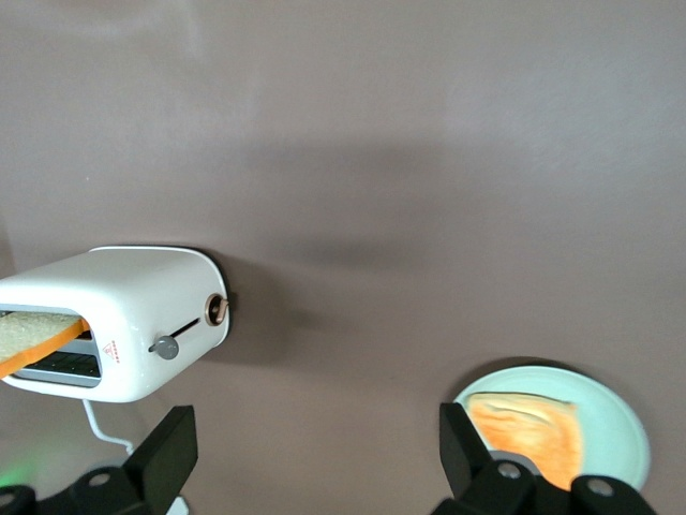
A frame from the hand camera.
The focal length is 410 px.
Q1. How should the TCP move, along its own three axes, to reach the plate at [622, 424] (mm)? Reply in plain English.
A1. Expressed in the hand's own frame, the displacement to the plate at [622, 424] is 291mm right, 150mm down and 250mm forward.

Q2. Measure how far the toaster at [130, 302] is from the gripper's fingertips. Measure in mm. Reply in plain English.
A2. Right now, the toaster at [130, 302] is 311mm from the gripper tips.

